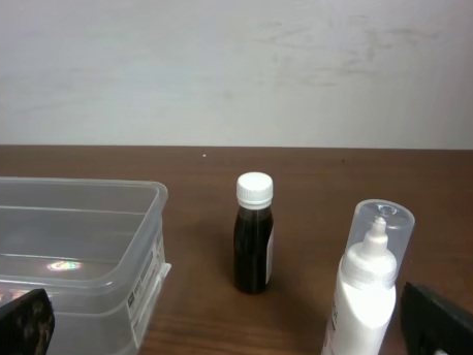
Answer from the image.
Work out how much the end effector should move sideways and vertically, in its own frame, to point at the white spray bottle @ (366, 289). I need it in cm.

Right: 8.3 cm / down: 5.7 cm.

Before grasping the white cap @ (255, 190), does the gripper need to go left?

No.

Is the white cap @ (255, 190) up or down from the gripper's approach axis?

Down.

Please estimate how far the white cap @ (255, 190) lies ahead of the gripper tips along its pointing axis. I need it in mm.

Around 172 mm.

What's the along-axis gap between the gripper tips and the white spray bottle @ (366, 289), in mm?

Around 71 mm.

